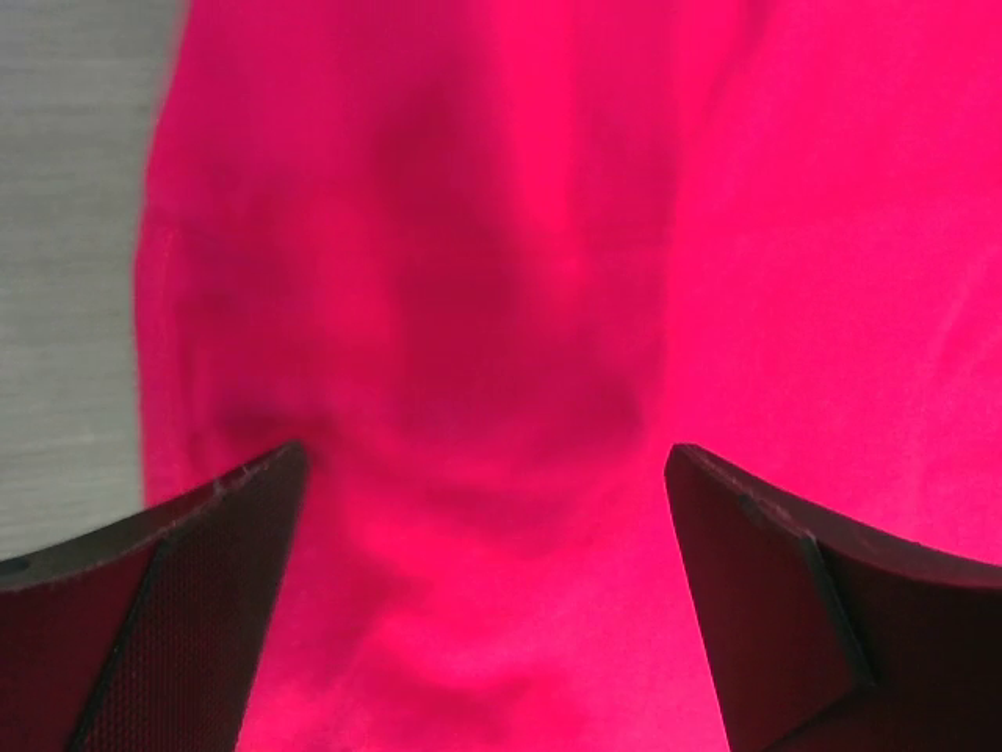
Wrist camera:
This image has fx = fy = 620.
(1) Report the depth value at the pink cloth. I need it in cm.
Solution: 13.9 cm
